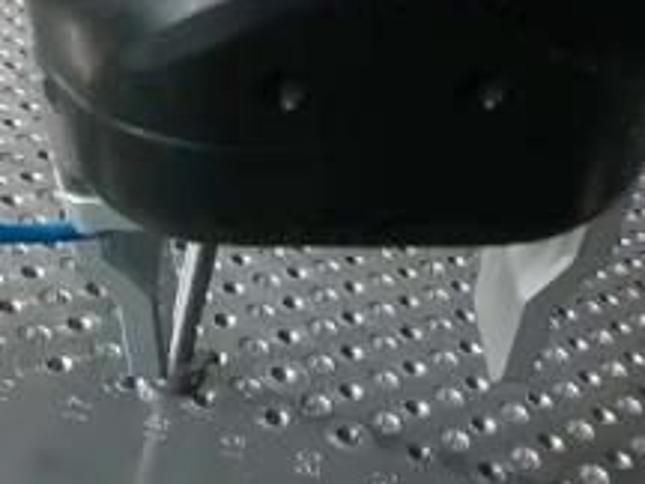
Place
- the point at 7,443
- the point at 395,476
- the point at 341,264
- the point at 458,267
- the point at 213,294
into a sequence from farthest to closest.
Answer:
the point at 458,267 → the point at 341,264 → the point at 213,294 → the point at 395,476 → the point at 7,443

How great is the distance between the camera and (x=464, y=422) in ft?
0.876

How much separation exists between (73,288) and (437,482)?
0.121 meters

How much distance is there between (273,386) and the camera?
25.7cm

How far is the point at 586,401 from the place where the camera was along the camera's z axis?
294 mm

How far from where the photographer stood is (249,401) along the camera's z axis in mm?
248

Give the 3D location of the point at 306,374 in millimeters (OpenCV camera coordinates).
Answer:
(-5, 39, 266)

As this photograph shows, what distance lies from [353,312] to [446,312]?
0.117 ft

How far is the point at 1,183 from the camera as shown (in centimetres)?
31.4

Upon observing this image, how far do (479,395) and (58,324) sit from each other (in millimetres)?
129

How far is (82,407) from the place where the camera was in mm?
227

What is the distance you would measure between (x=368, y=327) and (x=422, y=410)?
3.9cm

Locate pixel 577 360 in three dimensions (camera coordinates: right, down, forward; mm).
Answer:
(87, 40, 314)

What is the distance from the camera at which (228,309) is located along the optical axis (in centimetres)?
28.5

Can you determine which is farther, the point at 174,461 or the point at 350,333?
the point at 350,333

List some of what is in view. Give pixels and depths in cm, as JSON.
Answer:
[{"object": "thin post", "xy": [189, 306], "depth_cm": 23.9}]

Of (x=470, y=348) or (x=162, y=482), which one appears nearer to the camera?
(x=162, y=482)

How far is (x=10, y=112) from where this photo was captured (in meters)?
0.361
